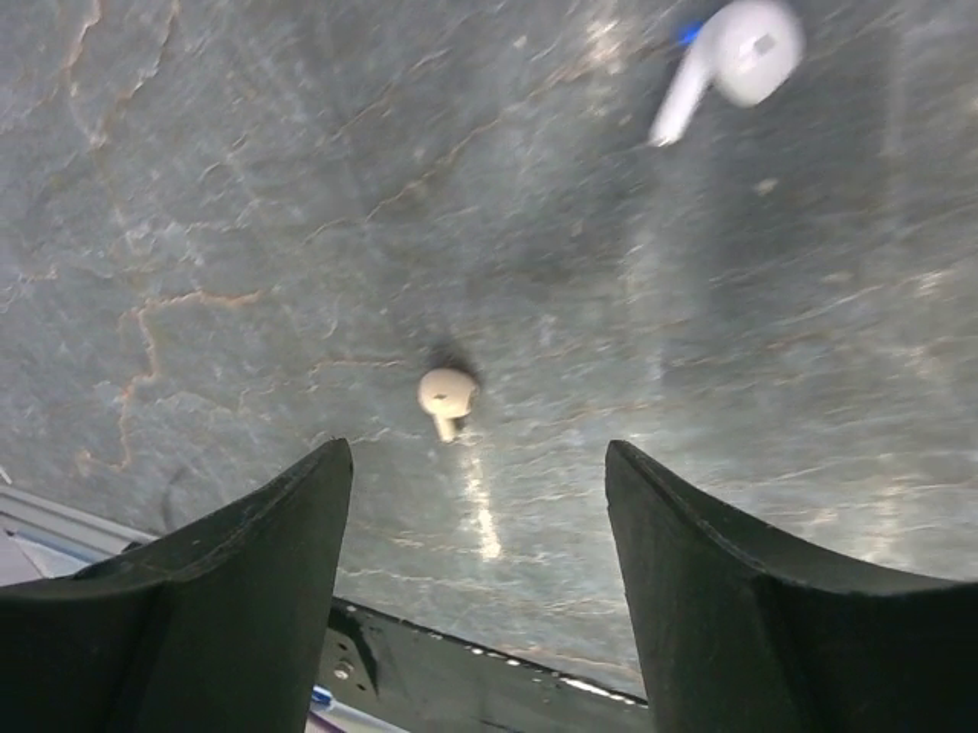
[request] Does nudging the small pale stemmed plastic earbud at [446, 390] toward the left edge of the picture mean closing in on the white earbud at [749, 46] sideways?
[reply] No
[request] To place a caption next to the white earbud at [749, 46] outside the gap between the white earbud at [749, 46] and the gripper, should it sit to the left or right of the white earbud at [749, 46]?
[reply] Right
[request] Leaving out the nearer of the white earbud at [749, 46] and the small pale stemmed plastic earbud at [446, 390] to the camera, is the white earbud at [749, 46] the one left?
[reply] No
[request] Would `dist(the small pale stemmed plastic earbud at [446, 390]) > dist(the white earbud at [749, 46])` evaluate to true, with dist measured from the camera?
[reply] Yes
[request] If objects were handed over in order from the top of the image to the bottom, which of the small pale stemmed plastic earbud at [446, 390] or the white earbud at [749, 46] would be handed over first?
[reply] The white earbud
